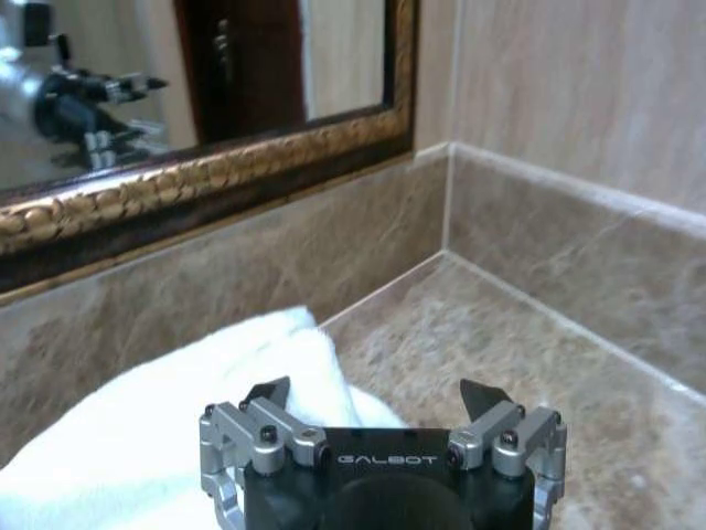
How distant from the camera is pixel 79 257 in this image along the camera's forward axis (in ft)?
0.83

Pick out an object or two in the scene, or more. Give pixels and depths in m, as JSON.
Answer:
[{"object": "white towel", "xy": [166, 443], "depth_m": 0.197}]

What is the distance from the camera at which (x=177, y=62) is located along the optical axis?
117.6 cm

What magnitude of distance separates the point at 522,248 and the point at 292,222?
279mm

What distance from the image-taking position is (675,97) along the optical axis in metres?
0.32

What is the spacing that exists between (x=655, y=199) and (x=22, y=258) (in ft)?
1.69

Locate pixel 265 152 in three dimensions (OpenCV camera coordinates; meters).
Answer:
(-0.079, -0.075, 0.311)

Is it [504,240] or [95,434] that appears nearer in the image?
[95,434]

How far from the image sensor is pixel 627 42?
0.33 m

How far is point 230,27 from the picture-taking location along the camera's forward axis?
3.780 ft

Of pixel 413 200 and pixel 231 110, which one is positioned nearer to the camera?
pixel 413 200

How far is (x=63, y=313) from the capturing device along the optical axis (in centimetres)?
25.8

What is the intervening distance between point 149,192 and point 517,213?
15.29 inches

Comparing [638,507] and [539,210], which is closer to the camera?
[638,507]

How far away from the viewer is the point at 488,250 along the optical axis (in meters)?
0.48

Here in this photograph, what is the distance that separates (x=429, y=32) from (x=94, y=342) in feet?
1.36

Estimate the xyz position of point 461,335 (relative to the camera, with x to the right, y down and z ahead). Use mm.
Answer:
(119, 57, 411)

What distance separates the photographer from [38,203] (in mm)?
227
